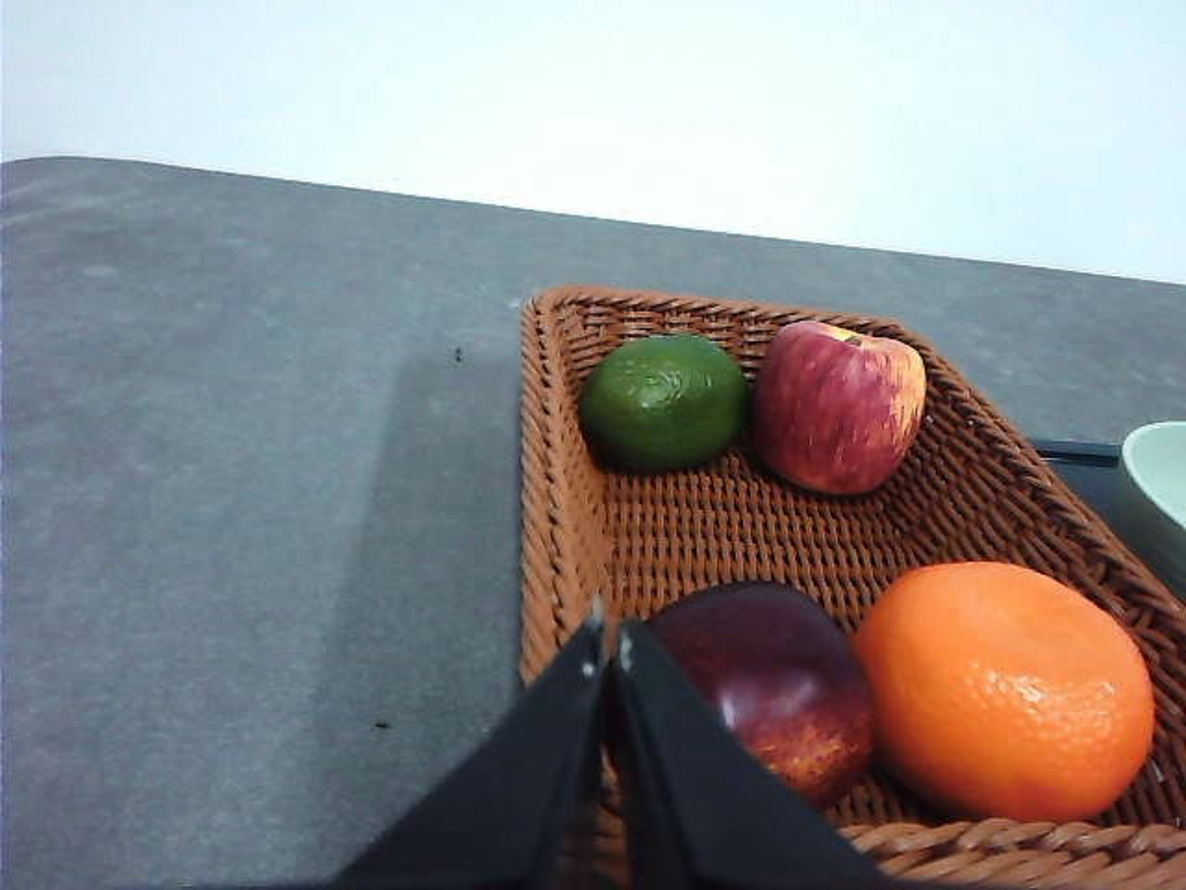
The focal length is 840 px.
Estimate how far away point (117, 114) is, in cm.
64.5
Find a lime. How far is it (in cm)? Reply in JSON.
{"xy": [664, 399], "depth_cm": 33.8}
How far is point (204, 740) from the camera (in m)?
0.241
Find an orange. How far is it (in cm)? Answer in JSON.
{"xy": [1010, 686], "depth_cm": 21.0}
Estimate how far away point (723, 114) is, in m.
0.681
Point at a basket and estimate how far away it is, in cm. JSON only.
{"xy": [627, 538], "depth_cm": 32.9}
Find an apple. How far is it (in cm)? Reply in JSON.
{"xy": [838, 394], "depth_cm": 33.7}
